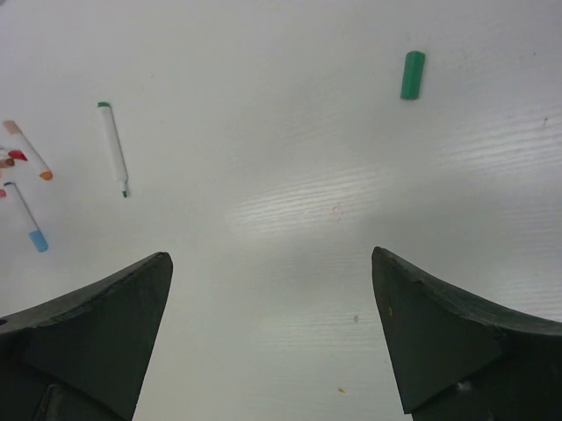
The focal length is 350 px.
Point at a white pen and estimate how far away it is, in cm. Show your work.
Pixel: (104, 107)
Edge pixels: (102, 102), (125, 196)
Size in the image = sqrt((125 - 102)^2 + (196 - 102)^2) = 97 px
Actual size ≈ 11.1 cm
Distance from the camera = focal length * actual size / size in the image = 350 * 11.1 / 97 = 40.1 cm
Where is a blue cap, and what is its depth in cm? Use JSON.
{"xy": [36, 236], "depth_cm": 48.3}
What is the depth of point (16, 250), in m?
0.520
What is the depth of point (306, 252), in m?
0.288
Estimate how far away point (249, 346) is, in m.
0.323
